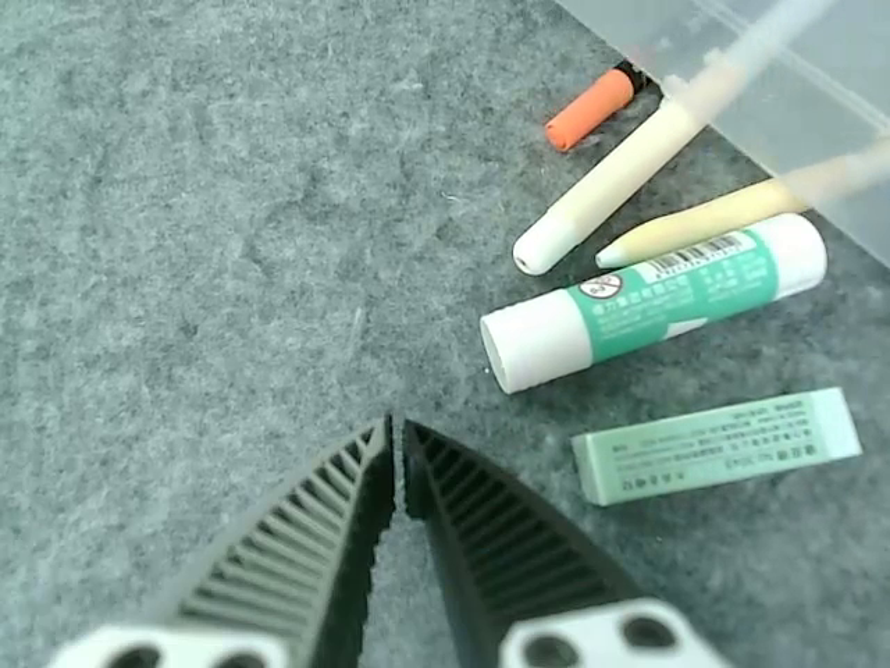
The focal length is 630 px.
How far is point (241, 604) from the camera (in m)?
0.082
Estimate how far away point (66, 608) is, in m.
0.146
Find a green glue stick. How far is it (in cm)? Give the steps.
Location: (548, 337)
Edge pixels: (643, 264), (668, 338)
Size in pixels = √((668 - 643)² + (338 - 264)²) = 78 px
Real size ≈ 1.8 cm
Distance = focal length · real size / size in pixels = 630 · 1.8 / 78 = 14.5 cm
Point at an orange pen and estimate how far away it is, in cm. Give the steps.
Location: (613, 91)
Edge pixels: (553, 143), (637, 69)
Size in pixels = √((637 - 553)² + (143 - 69)²) = 112 px
Real size ≈ 3.2 cm
Distance = focal length · real size / size in pixels = 630 · 3.2 / 112 = 18.0 cm
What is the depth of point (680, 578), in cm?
14.5
